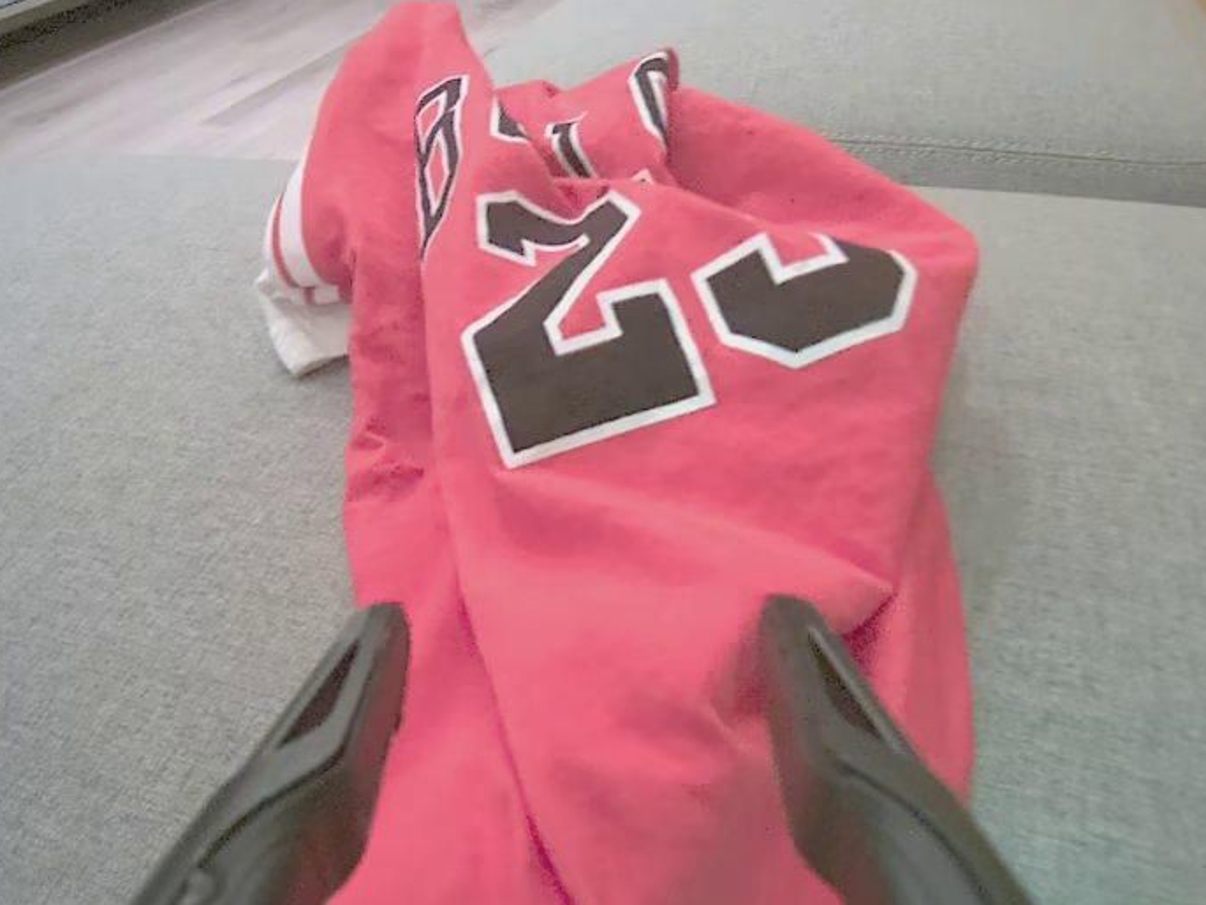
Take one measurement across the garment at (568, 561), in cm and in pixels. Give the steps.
Actual size ≈ 12.7 cm
Opposite edges: (350, 560), (954, 564)
Size in the image = √((954 − 350)² + (564 − 560)²) = 604 px
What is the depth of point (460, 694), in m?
0.150
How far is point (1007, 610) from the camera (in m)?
0.175
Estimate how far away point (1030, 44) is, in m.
0.534
